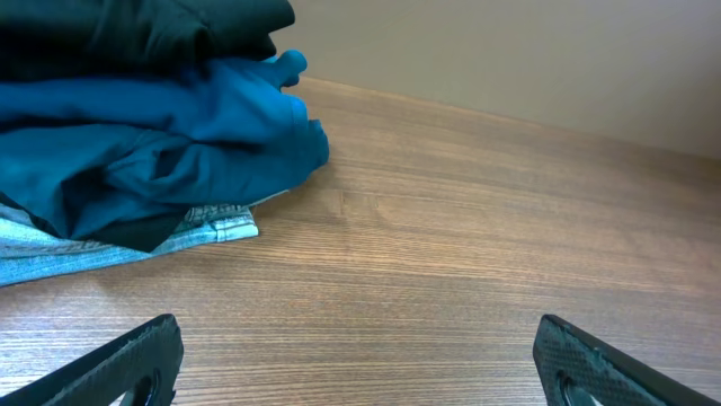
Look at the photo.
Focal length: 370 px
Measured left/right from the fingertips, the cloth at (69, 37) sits 6.1 in left.
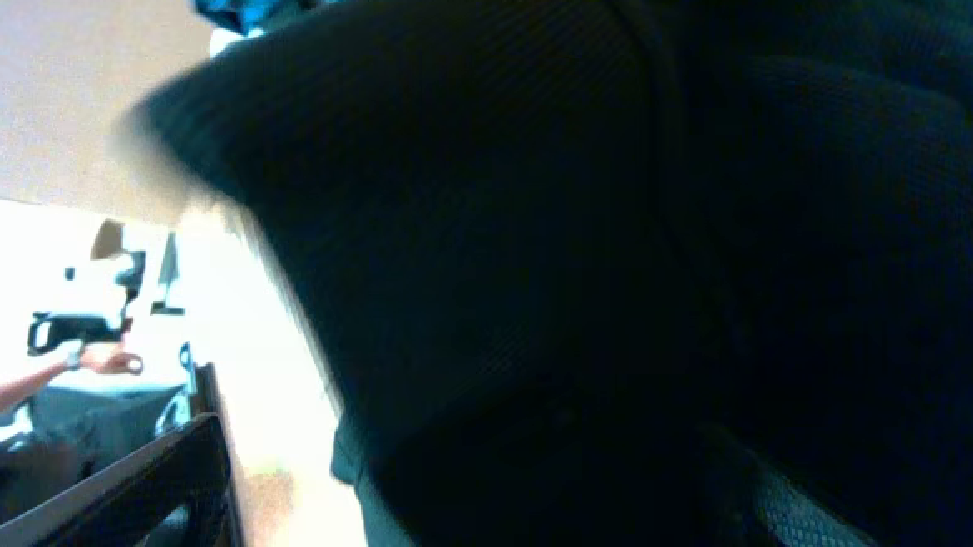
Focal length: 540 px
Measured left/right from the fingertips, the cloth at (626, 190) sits 1.0 in right.
